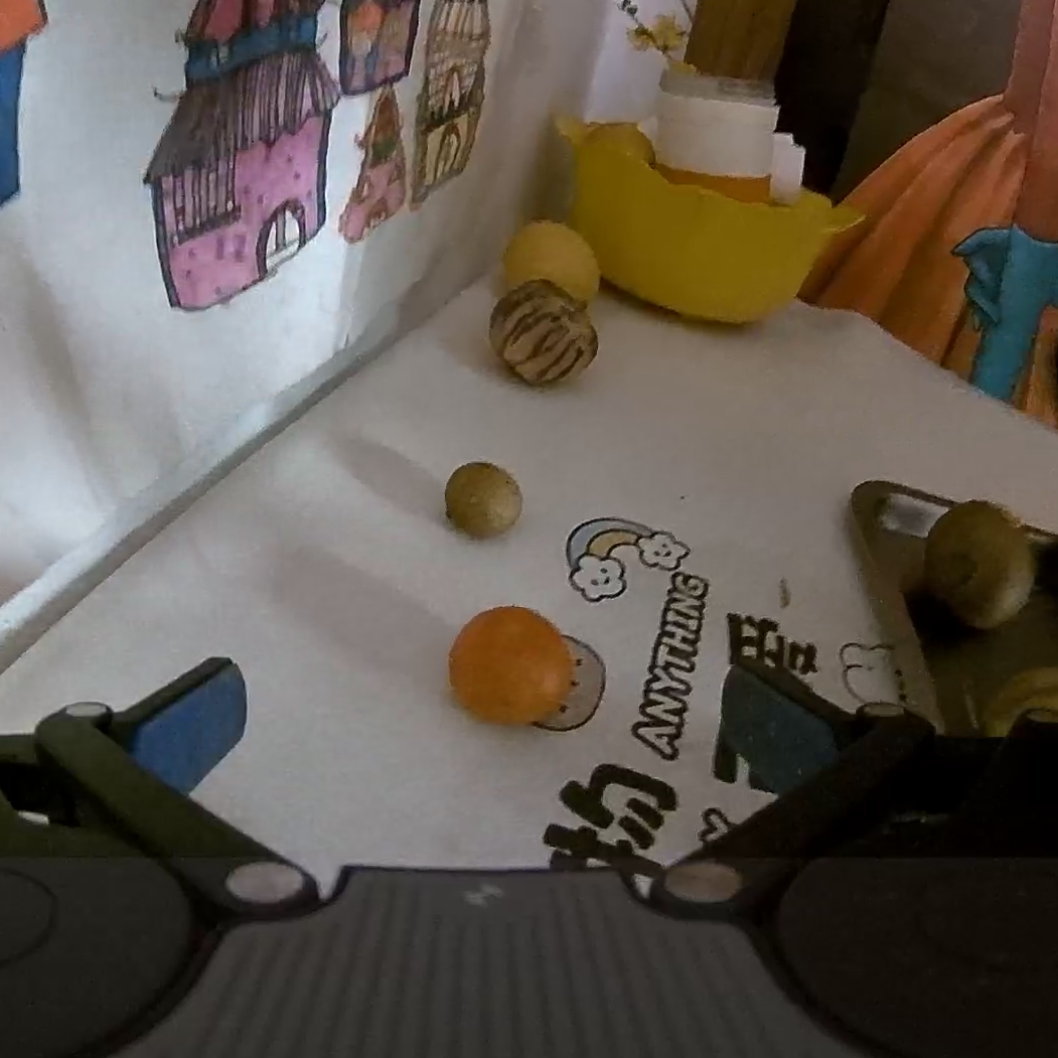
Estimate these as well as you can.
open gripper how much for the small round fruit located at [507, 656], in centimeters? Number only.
3.4
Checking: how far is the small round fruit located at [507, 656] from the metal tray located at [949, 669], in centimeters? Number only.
19.2
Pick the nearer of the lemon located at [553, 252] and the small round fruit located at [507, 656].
small round fruit
